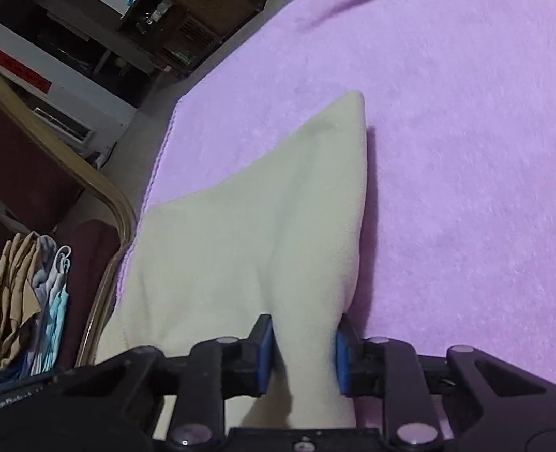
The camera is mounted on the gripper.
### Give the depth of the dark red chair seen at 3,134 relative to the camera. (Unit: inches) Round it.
Estimated at 19 inches.

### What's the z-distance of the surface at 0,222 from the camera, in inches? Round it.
The surface at 0,222 sits about 82 inches away.

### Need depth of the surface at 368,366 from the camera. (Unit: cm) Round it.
About 9 centimetres.

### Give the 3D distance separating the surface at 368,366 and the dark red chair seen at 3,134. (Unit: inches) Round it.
25 inches

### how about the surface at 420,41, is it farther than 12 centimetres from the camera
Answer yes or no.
yes

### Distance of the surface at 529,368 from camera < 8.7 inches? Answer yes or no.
yes

